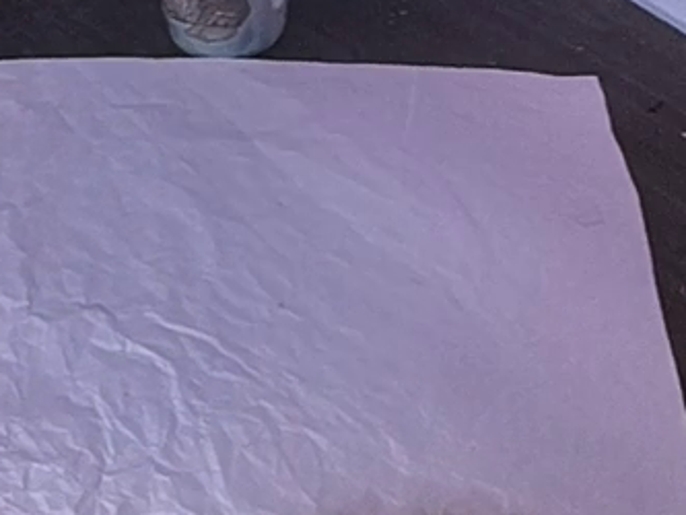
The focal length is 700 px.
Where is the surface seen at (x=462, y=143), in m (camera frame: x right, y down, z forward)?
(0.067, -0.063, 0.384)

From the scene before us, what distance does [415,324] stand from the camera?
12.87 inches

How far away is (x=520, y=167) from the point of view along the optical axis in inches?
14.86

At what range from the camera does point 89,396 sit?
0.974ft

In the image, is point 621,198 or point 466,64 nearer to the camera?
point 621,198

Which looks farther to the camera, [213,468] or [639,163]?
[639,163]

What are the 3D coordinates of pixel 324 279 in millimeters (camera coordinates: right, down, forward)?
(-9, 10, 336)

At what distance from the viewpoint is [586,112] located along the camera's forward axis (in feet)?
1.32

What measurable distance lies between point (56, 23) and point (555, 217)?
1.098 ft

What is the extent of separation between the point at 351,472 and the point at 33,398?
14.6 centimetres

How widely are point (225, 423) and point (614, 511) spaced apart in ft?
0.59

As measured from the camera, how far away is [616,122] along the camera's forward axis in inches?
15.83

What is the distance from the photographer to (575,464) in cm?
29.7

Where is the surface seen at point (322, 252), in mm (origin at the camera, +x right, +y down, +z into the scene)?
(-10, -3, 343)

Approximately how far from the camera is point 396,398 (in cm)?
30.8

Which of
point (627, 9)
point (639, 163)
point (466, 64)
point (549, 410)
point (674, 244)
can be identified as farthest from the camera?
point (627, 9)

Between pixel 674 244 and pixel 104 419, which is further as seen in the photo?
pixel 674 244

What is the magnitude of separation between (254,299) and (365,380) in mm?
65

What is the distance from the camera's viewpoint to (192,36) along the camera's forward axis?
388mm

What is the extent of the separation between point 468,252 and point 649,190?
0.12m

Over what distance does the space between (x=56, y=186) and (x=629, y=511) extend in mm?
329

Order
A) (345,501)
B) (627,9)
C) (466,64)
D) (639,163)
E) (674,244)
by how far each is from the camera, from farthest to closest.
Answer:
(627,9) > (466,64) > (639,163) > (674,244) > (345,501)

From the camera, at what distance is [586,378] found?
12.56 inches
